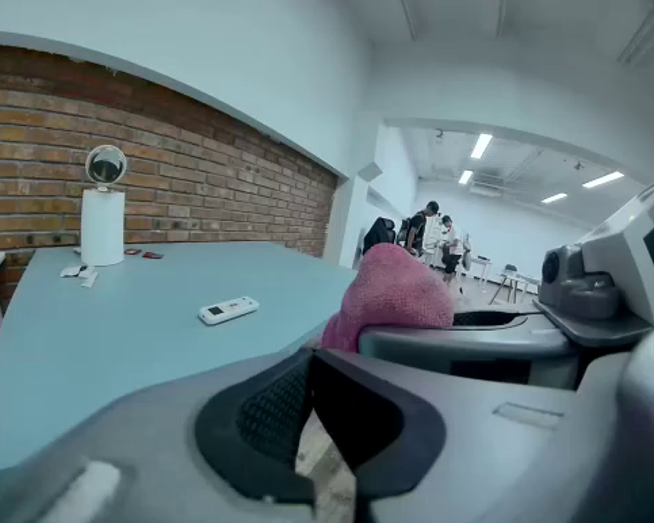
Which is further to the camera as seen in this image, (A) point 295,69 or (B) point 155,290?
(A) point 295,69

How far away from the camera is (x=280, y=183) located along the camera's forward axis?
4.340 feet

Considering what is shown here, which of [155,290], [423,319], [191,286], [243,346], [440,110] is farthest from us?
[440,110]

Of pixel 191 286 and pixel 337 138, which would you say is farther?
pixel 337 138

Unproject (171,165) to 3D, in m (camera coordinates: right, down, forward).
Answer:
(-0.669, -0.408, 0.685)

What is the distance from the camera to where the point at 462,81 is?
137.3cm

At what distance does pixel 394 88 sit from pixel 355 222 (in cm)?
151.2

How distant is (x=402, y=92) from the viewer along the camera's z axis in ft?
5.414

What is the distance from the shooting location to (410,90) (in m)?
1.612

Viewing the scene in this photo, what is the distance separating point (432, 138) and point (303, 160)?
128.47 inches

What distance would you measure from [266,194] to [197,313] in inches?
40.33

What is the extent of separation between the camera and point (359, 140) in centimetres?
184.5

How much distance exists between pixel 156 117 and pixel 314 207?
4.470 ft

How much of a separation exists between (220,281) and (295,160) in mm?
1152

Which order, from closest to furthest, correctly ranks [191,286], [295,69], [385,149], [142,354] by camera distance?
1. [142,354]
2. [191,286]
3. [295,69]
4. [385,149]

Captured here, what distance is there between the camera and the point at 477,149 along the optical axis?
3052mm

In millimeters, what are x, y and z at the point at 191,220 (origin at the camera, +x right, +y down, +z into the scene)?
(-649, -194, 848)

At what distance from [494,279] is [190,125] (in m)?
6.807

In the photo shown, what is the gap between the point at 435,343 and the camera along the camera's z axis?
0.079m

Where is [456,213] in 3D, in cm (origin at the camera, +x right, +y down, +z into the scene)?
(362.7, -128.6, 512.4)

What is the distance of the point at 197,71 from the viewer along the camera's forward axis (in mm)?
514

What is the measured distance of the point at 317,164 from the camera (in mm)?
1625

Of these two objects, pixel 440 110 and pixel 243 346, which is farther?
pixel 440 110
